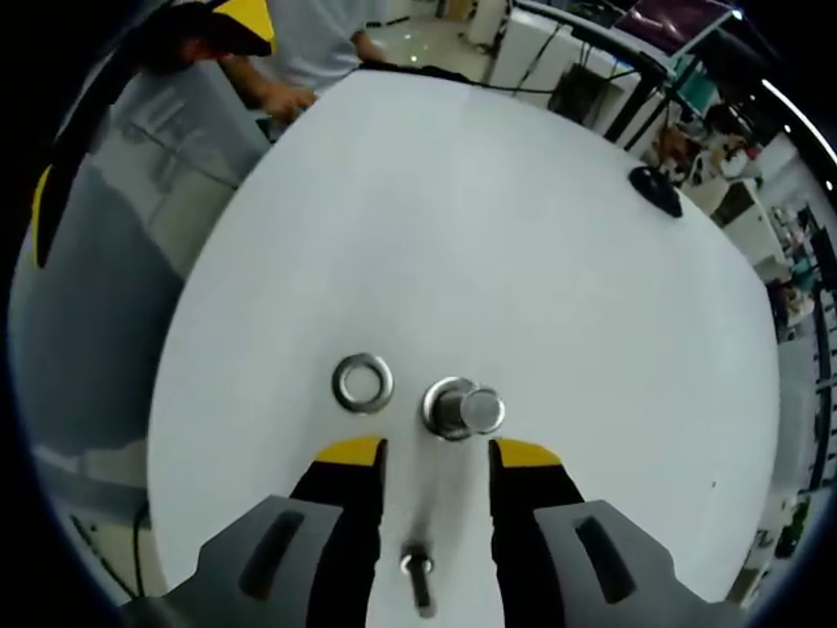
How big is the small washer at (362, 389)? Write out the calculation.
True size ≈ 3.5 cm
Edge pixels: (362, 353), (362, 414)
Apparent size = 414 − 353 = 61 px
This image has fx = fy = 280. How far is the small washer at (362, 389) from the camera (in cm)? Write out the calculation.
Depth = focal length × true size ÷ apparent size = 280 × 3.5 ÷ 61 = 16.1 cm
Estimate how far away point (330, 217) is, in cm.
18.3
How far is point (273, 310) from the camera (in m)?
0.16
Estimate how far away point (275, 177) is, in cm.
19.2
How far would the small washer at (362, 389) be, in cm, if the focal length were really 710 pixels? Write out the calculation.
Depth = focal length × true size ÷ apparent size = 710 × 3.5 ÷ 61 = 40.7 cm
